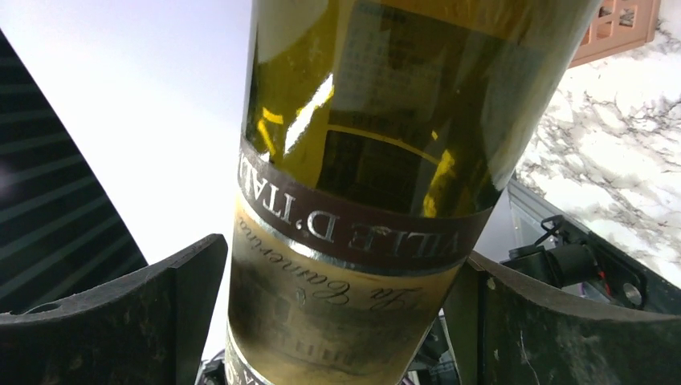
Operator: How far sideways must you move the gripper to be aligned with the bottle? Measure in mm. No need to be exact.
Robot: 17 to the right
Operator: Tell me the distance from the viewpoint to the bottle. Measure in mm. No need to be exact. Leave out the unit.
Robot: 68
